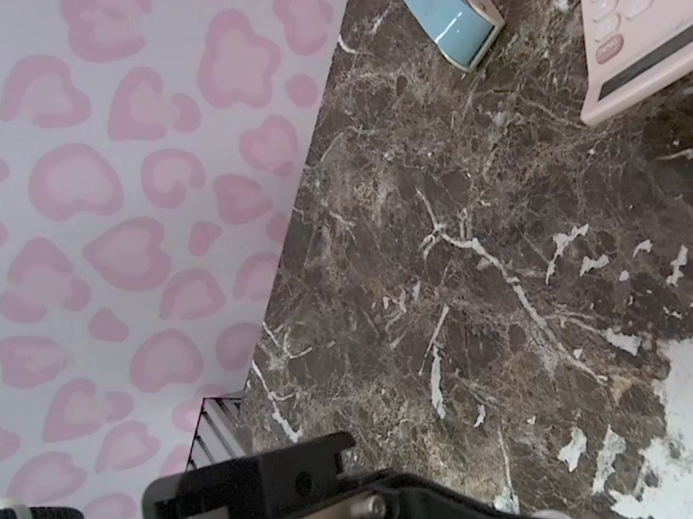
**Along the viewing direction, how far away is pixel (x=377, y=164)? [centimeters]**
55.2 cm

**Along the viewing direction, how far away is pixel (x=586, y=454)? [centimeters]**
32.0 cm

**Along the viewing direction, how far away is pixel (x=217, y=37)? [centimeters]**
68.8 cm

